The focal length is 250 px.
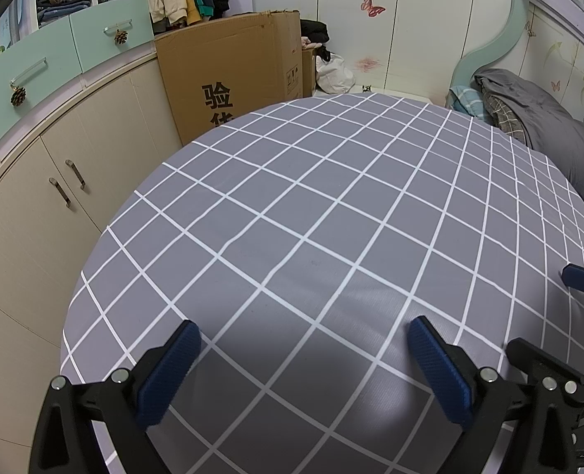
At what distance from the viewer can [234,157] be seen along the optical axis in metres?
0.201

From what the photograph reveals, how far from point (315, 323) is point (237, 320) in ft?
0.121

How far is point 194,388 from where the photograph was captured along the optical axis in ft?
0.306

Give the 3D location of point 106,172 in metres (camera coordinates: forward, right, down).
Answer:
(0.597, -0.557, -0.201)

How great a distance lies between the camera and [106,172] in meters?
0.593

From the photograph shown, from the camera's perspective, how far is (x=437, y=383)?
0.072 metres

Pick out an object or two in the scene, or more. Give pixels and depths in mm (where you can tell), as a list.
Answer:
- table [342, 205]: 160 mm
- grey blanket [566, 139]

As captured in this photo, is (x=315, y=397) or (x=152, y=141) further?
(x=152, y=141)

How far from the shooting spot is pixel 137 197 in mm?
180

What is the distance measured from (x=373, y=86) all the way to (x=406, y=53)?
28.6 cm

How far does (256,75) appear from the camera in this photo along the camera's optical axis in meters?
0.659

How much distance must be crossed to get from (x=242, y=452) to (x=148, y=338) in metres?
0.072

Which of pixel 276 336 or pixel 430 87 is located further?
pixel 430 87

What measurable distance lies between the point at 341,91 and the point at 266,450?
1266mm

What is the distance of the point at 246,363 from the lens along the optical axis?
10.2cm

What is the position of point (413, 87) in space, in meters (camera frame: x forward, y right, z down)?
(1.114, 0.661, -0.844)

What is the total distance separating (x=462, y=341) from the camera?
9.8cm

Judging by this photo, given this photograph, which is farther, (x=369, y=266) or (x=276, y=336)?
(x=369, y=266)
